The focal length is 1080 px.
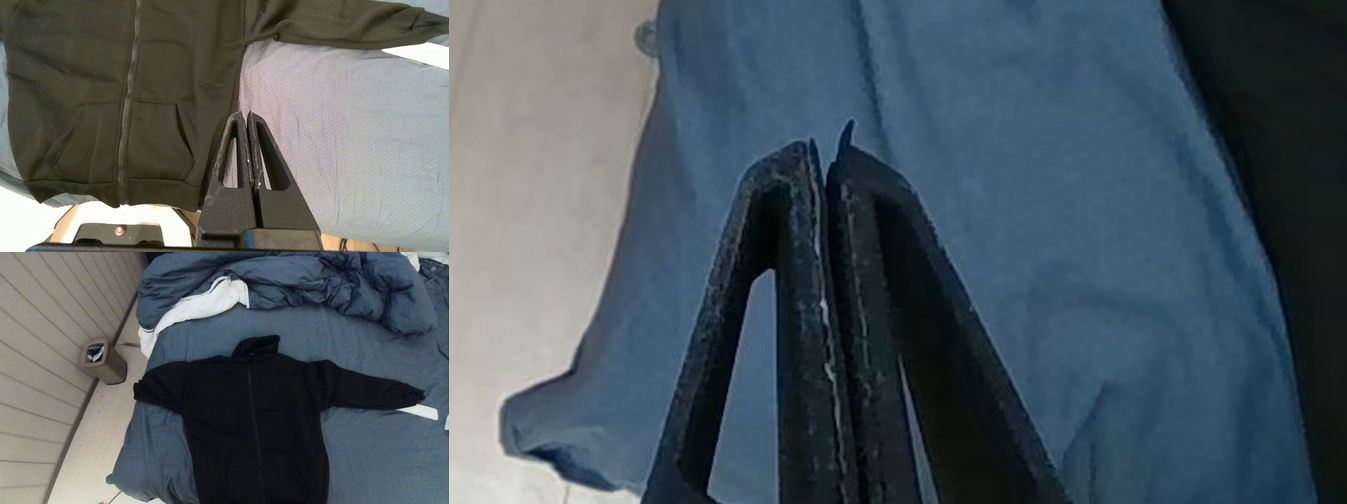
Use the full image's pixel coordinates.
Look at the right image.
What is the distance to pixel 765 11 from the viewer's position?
555mm

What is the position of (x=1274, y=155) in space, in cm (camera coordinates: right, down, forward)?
(17.6, -4.7, 54.5)

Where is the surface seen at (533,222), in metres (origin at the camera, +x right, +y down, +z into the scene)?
(-0.392, -0.031, 1.121)

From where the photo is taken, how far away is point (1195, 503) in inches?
21.53

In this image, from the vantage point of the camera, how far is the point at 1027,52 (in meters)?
0.55

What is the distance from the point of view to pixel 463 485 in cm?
104.0

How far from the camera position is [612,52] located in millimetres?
1183

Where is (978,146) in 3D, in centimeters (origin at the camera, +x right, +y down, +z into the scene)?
(3.7, -5.1, 53.1)

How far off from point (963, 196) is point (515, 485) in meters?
0.72

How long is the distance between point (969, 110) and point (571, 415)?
25.8 cm

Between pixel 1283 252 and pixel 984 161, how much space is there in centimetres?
14.5

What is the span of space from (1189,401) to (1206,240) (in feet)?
0.25

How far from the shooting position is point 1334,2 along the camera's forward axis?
56.3 centimetres

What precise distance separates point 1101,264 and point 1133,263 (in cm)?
1.5

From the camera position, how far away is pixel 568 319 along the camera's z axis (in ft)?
3.60

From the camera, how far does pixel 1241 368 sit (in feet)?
1.76

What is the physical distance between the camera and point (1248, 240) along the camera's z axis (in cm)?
53.9
